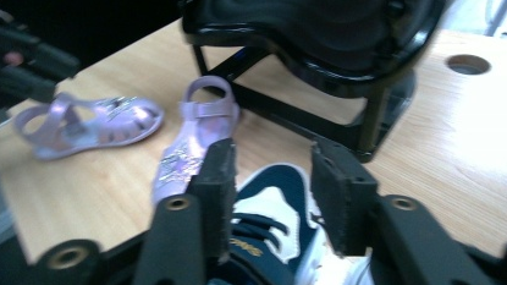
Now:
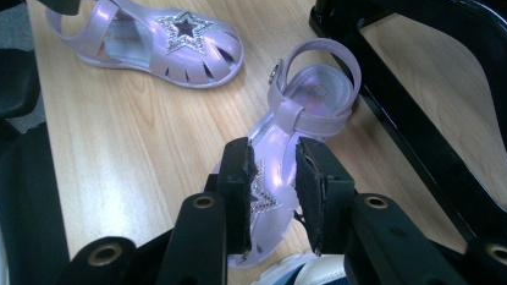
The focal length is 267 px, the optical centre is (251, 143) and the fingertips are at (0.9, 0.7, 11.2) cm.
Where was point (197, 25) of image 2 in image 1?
[125, 101]
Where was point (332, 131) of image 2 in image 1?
[223, 111]
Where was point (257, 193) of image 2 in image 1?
[186, 158]
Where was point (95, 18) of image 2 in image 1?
[52, 113]
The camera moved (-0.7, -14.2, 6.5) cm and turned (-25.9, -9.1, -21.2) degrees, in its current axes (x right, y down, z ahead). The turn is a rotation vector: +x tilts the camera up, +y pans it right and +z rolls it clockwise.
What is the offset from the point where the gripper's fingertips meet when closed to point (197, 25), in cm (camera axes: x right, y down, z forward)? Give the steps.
In image 1: (125, 101)
Lens distortion: small
With the camera's turn undone = (125, 101) rotated by (25.9, 9.1, 21.2) degrees = (202, -80)
Parallax in y = -80 - 25 = -105 px
Pixels from centre = -80 - 143 = -223 px
Depth = (focal length · move down - pixels from centre · move ahead) / parallax = (267 · (-14.2) - (-223) · 6.5) / (-105) = (-3791.4 - (-1449.5)) / (-105) = -2341.9 / (-105) = 22.3 cm
Right of the camera = (x - centre x) · depth / focal length = (197 - 251) · 22.3 / 267 = -4.5 cm
Down from the camera = (y - centre y) · depth / focal length = (25 - 143) · 22.3 / 267 = -9.9 cm
Offset = (right, down, depth) - fingertips = (-4.5, -9.9, 22.3) - (0.9, 0.7, 11.2) = (-5.4, -10.6, 11.1) cm
Is that point where the fingertips would close? no
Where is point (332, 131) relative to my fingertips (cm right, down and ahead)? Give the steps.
In image 1: (223, 111)
Lens distortion: small
With the camera's turn undone = (223, 111) rotated by (25.9, 9.1, 21.2) degrees = (305, -27)
Parallax in y = -27 - 131 = -158 px
Pixels from centre = -27 - 143 = -170 px
Depth = (focal length · move down - pixels from centre · move ahead) / parallax = (267 · (-14.2) - (-170) · 6.5) / (-158) = (-3791.4 - (-1105)) / (-158) = -2686.4 / (-158) = 17.0 cm
Right of the camera = (x - centre x) · depth / focal length = (332 - 251) · 17.0 / 267 = 5.2 cm
Down from the camera = (y - centre y) · depth / focal length = (131 - 143) · 17.0 / 267 = -0.8 cm
Offset = (right, down, depth) - fingertips = (5.2, -0.8, 17.0) - (0.9, 0.7, 11.2) = (4.3, -1.5, 5.8) cm
Is that point where the fingertips would close? no
